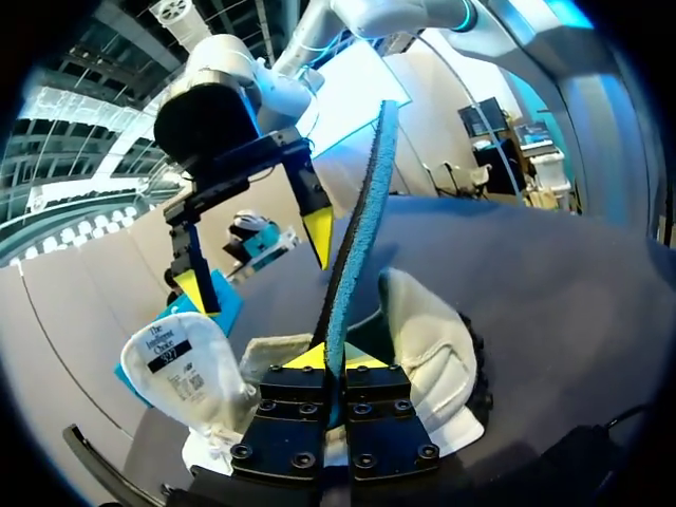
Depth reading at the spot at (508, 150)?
1541 millimetres.
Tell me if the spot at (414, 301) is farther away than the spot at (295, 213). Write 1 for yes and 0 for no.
0
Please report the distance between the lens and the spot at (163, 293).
1831 millimetres.
